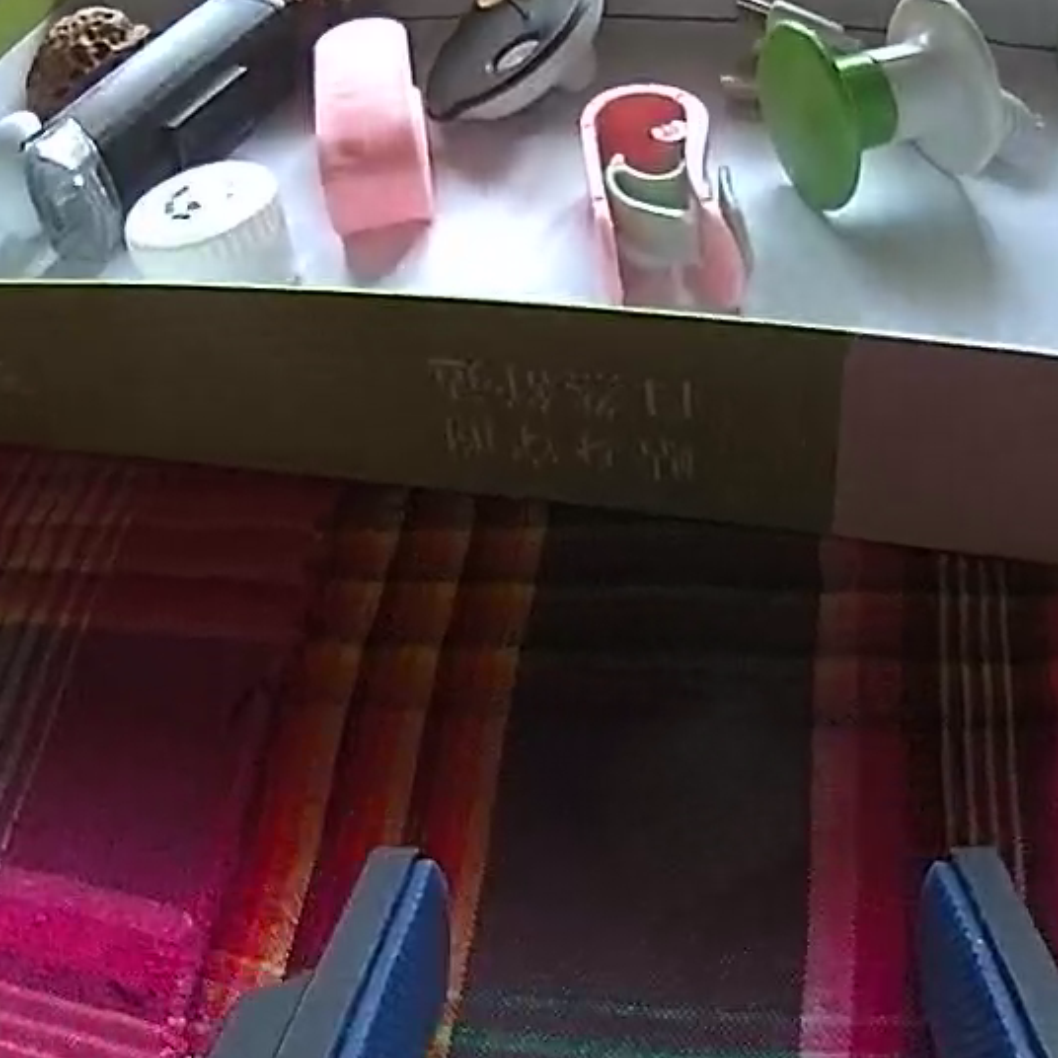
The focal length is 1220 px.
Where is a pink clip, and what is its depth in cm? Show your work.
Position in the image: (664, 208)
Endpoints: (594, 211), (730, 190)
Apparent span = sqrt((730 - 594)^2 + (211 - 190)^2) = 138 px
Actual span ≈ 2.1 cm
Distance = focal length * actual span / apparent span = 1220 * 2.1 / 138 = 18.6 cm
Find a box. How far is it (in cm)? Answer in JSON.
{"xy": [950, 368], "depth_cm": 13.0}
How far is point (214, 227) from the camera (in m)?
0.18
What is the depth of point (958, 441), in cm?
13.8
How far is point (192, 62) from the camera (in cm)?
20.7
